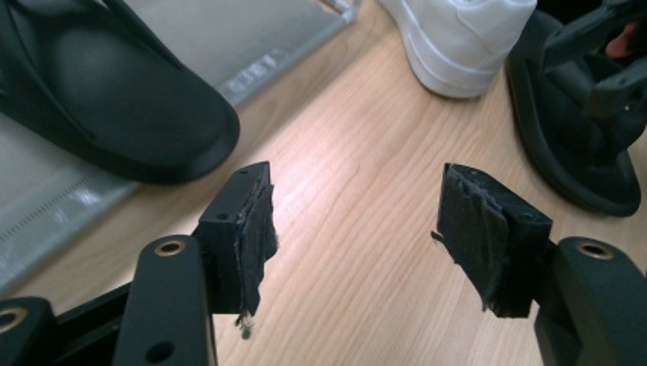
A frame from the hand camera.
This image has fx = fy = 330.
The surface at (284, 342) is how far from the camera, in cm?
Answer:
20.3cm
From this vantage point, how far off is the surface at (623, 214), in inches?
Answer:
11.9in
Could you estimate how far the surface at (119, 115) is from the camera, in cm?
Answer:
21.0cm
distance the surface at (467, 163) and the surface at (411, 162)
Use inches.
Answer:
2.3in
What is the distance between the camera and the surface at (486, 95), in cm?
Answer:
35.9cm
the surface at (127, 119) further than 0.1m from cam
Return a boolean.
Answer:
true
